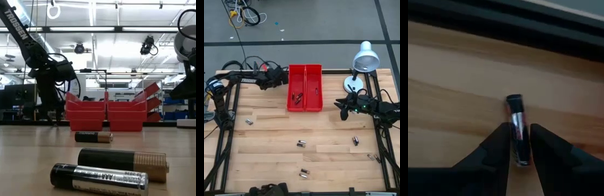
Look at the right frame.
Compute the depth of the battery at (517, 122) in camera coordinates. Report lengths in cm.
10.7cm
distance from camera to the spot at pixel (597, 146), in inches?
4.8in
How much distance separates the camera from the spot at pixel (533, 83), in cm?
12.1cm
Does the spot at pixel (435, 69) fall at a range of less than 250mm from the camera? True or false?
true
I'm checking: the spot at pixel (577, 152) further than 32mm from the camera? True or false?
true
